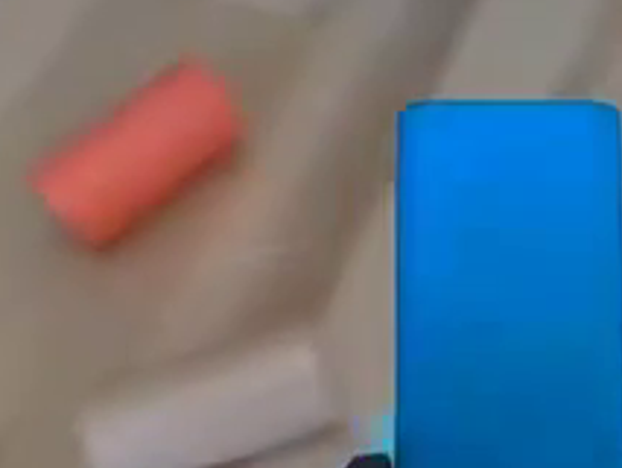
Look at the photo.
Who's closer to the camera, point <217, 65> or the long blue bar located at <509, 437>?
The long blue bar located at <509, 437>
Guess how far point <480, 270> is from the lens.
97 mm
Work out which of point <497, 419> and point <375, 296> is closer to the camera.
Point <497, 419>
Which one is less deep in the scene, point <588, 431> or point <150, 331>?
Point <588, 431>
What's the z-distance of point <182, 405> from the camera?
230 mm
Quick check: how far is point <182, 405> from the long blue bar located at <509, 437>?
149 mm
